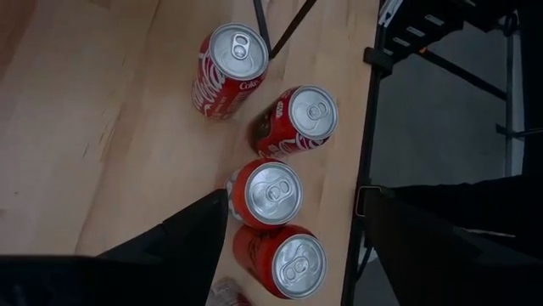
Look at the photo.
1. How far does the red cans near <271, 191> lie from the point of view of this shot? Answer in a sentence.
The camera is separated from the red cans near <271, 191> by 9.4 inches.
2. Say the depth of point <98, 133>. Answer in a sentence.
Relative to the camera, point <98, 133> sits at a depth of 12.0 inches.
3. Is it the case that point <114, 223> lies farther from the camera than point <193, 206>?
Yes.
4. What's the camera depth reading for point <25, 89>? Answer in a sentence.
From the lens, point <25, 89> is about 11.2 inches away.
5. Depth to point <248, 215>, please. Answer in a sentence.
The camera sees point <248, 215> at a depth of 9.2 inches.
